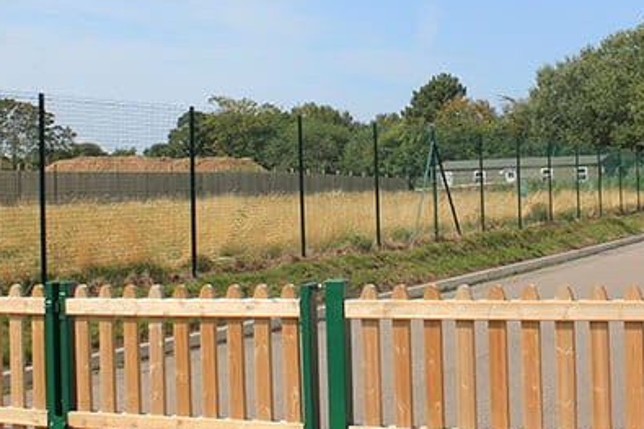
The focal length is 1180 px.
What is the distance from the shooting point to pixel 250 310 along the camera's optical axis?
6878 mm

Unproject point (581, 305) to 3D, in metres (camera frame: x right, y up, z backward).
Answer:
(1.35, -0.47, -6.12)

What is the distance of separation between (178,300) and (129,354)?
48 cm

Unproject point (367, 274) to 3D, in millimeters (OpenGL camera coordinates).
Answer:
(758, -986, -19493)

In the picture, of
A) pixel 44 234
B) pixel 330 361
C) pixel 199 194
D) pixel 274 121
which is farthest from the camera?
pixel 274 121

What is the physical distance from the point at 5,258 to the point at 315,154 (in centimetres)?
1028

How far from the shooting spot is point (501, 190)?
3215cm

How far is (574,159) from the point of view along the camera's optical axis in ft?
128

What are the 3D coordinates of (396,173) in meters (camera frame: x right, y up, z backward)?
(1.70, 0.92, -26.56)

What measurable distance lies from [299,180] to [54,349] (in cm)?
1434

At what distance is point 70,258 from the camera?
1584cm

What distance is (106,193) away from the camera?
17730 mm

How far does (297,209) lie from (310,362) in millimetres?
14744

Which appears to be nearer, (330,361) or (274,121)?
(330,361)

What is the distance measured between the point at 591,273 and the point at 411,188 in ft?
16.8

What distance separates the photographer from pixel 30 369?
11510 mm

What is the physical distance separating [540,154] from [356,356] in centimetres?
2418

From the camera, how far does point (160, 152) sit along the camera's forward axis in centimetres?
1797

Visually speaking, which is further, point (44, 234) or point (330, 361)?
point (44, 234)

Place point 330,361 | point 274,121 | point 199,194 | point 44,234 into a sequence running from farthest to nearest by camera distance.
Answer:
point 274,121 → point 199,194 → point 44,234 → point 330,361

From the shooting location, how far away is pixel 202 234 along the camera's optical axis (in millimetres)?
19064

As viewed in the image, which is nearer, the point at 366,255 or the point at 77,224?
the point at 77,224

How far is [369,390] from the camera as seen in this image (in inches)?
261
